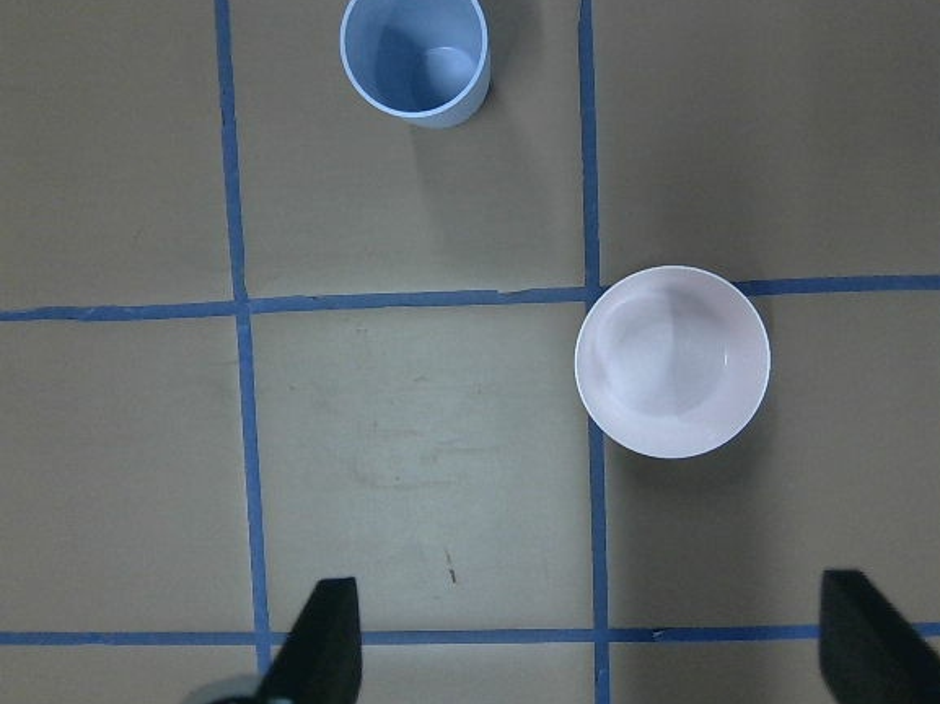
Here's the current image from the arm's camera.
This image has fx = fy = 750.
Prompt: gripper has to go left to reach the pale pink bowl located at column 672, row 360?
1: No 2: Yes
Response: 1

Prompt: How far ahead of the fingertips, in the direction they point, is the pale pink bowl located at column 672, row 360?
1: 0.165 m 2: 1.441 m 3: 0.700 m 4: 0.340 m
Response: 4

